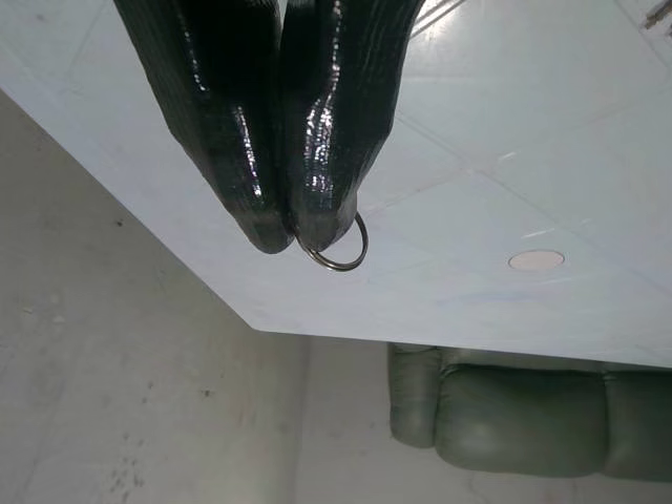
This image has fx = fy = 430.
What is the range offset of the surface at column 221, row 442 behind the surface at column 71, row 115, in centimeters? 64.1
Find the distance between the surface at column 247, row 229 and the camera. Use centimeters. 8.8
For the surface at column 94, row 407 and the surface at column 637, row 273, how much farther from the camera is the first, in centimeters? 13.6
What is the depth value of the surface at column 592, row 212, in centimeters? 34.0
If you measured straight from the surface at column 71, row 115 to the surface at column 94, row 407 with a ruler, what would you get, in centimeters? 42.1
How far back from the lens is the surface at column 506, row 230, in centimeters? 37.8
